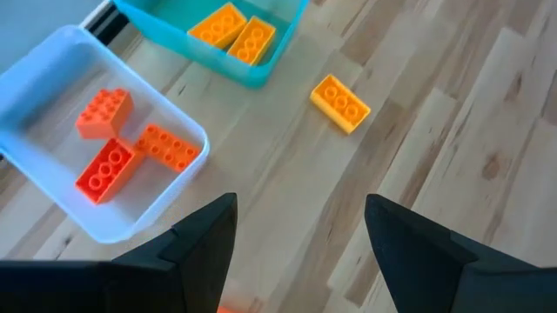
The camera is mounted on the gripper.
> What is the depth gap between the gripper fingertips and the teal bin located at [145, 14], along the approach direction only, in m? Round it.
Around 0.21 meters.
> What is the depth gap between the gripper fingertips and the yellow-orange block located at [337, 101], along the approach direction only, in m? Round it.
Around 0.24 meters.
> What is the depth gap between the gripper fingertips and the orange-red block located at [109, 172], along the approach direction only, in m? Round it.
Around 0.16 meters.
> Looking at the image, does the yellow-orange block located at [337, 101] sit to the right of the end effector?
Yes.
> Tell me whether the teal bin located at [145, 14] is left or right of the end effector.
Left.
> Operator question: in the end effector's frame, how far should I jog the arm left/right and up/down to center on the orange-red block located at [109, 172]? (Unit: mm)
Left by 183 millimeters and down by 54 millimeters.
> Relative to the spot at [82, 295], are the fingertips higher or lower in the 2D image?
Higher.
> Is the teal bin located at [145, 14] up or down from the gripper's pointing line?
Up.
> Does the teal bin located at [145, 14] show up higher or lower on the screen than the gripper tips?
Higher.
